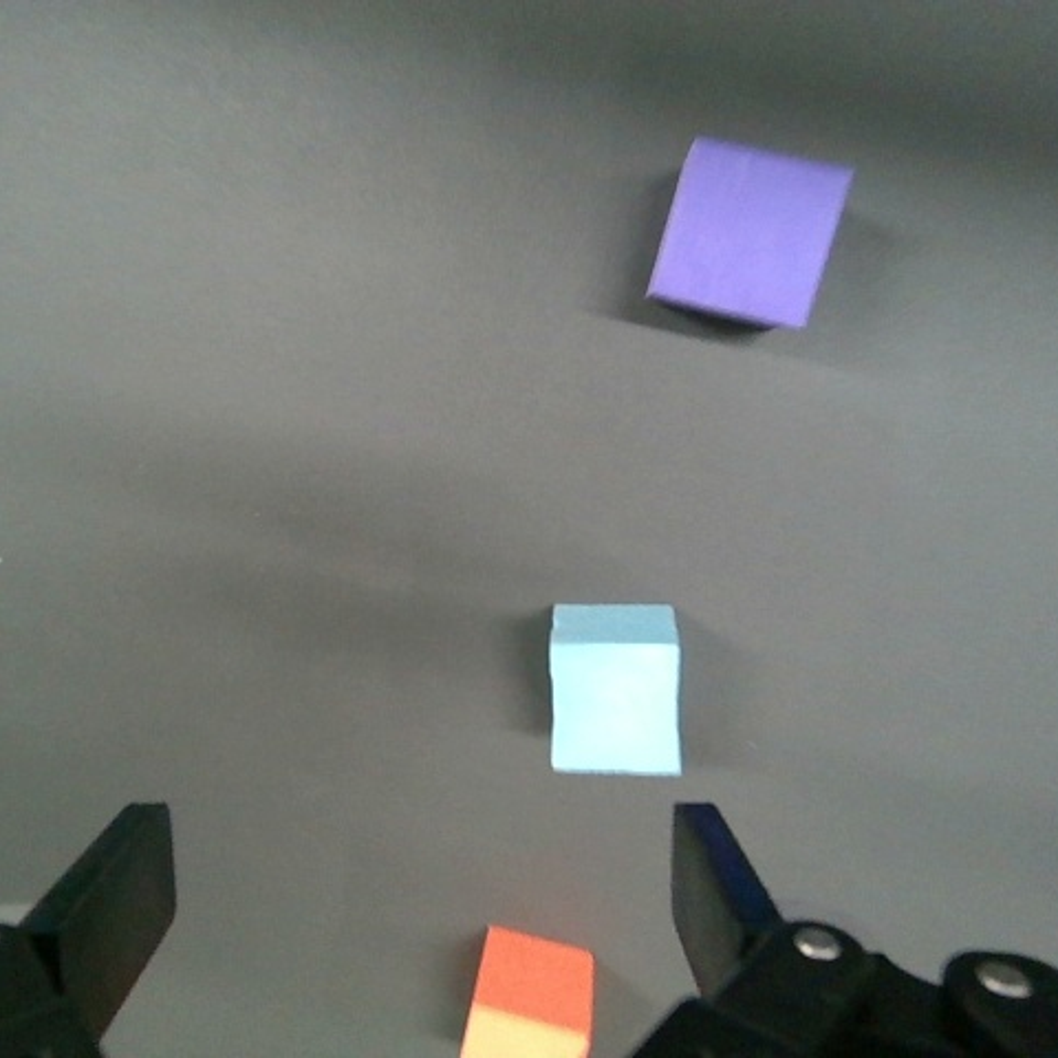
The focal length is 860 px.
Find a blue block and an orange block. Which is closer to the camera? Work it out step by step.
Blue block: pixel (616, 655), depth ≈ 38.4 cm
Orange block: pixel (532, 1008), depth ≈ 43.7 cm
Comparison: 38.4 < 43.7
Closer to the camera: blue block
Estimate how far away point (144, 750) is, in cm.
50.4
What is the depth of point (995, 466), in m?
0.392
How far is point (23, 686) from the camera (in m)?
0.510
